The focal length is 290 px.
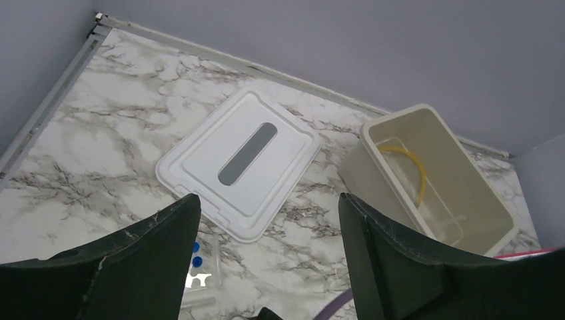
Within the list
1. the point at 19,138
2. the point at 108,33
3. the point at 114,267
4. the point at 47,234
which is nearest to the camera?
the point at 114,267

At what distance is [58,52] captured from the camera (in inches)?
21.13

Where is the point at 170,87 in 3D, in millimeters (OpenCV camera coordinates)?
(-231, -152, 576)

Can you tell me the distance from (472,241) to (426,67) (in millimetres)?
376

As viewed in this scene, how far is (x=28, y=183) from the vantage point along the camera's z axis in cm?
42.2

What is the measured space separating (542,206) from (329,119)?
2.097ft

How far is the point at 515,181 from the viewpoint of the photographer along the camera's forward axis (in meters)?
0.81

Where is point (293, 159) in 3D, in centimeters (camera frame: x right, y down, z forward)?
(1.6, -0.7, 57.8)

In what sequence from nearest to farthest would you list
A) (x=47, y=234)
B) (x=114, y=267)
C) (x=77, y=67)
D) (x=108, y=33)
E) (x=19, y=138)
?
(x=114, y=267) → (x=47, y=234) → (x=19, y=138) → (x=77, y=67) → (x=108, y=33)

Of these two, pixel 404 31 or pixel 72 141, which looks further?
pixel 404 31

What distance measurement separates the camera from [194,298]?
42.6 cm

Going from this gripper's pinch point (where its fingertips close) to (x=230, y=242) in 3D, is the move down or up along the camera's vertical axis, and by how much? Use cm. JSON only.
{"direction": "down", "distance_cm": 11.3}

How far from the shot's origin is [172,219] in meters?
0.11

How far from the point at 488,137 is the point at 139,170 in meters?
0.90

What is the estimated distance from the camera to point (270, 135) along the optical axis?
22.99 inches

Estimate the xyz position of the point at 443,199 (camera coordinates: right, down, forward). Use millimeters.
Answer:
(342, 77, 620)

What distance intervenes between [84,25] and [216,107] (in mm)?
322

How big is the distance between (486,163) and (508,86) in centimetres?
23.6

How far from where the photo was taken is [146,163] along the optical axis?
0.49 meters

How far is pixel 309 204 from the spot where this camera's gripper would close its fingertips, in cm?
41.9

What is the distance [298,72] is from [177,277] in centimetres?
64.7

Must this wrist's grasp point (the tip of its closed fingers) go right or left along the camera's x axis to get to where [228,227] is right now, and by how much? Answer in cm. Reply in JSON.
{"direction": "left", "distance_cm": 8.7}

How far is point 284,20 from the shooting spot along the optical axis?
0.58 m

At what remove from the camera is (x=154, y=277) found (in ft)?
0.30

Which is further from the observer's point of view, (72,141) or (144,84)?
(144,84)

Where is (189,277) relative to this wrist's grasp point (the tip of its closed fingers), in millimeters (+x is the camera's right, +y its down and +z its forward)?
(-138, 154, 286)
